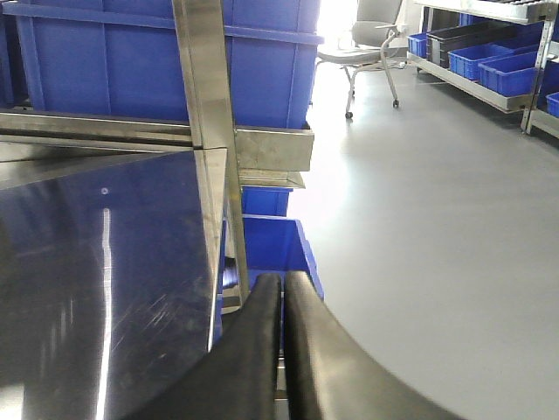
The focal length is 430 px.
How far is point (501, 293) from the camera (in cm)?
153.0
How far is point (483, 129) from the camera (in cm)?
302.3
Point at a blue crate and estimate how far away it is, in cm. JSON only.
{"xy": [509, 76], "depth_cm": 284.6}
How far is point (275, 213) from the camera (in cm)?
136.5
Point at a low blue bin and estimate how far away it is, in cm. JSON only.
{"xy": [278, 247], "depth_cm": 132.2}
